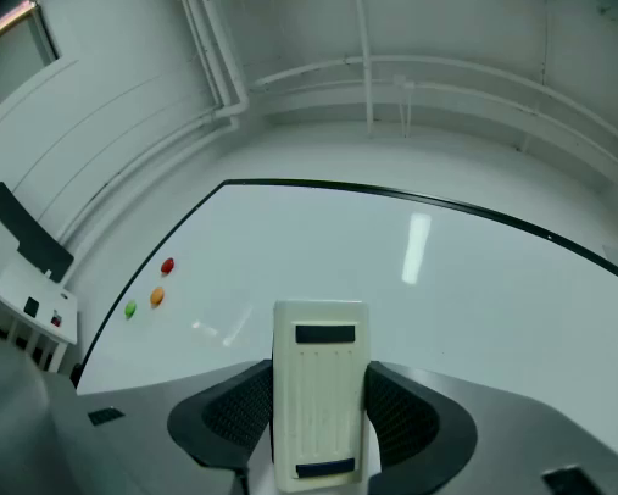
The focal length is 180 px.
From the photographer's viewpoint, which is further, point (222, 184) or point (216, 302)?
point (222, 184)

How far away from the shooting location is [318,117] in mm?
1840

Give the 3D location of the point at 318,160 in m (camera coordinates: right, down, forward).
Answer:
(0.056, -0.570, 1.163)

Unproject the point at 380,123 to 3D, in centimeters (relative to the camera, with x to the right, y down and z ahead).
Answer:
(64.8, -118.9, 152.1)

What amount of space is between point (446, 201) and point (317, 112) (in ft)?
6.97

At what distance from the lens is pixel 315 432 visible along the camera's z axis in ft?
0.21

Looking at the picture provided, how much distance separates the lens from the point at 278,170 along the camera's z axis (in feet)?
3.90

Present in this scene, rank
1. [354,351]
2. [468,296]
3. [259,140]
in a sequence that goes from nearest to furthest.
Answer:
[354,351]
[468,296]
[259,140]

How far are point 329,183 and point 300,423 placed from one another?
1.001 feet

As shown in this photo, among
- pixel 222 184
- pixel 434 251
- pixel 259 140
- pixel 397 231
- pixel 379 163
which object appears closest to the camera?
pixel 434 251

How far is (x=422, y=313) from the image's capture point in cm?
13.0

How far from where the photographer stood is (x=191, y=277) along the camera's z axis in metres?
0.24

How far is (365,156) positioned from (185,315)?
3.947ft

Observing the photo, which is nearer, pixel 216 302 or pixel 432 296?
pixel 432 296

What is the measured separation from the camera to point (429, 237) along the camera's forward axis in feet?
0.59

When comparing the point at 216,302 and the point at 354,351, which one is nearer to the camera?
the point at 354,351

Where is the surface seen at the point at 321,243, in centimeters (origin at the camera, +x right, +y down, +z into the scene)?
(1.4, -0.5, 21.5)

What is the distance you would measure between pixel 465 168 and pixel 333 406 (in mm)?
1315

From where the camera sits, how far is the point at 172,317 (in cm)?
20.5

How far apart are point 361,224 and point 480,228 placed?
5.79 inches

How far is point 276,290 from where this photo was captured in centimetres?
18.8

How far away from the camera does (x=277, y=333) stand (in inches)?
3.40

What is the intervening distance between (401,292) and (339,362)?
0.10 m
